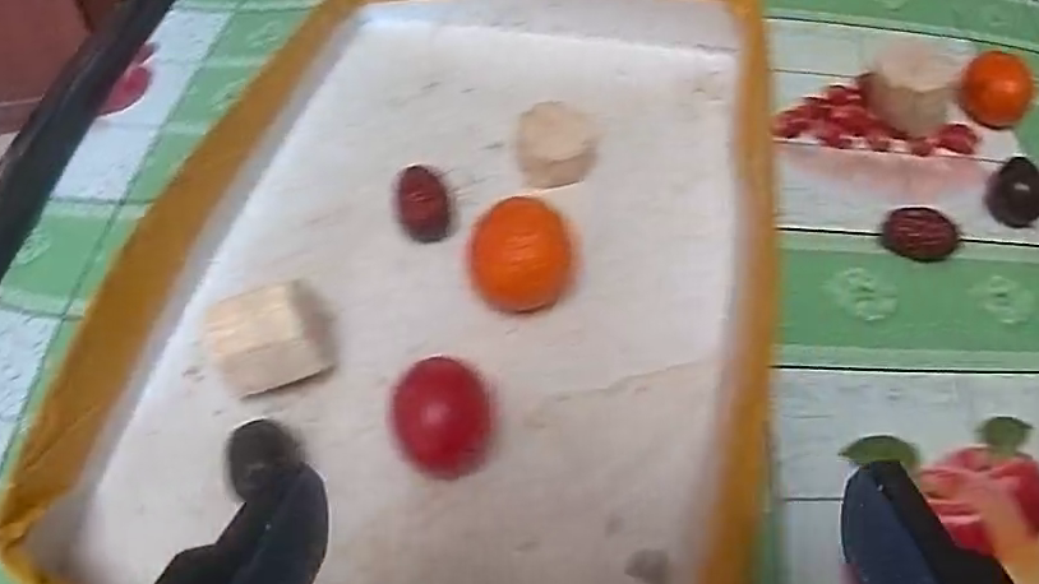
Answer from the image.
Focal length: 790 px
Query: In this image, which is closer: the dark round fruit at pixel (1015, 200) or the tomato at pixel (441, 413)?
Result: the tomato
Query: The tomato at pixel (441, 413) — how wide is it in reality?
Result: around 27mm
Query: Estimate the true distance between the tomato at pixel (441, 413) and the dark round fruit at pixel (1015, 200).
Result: around 226mm
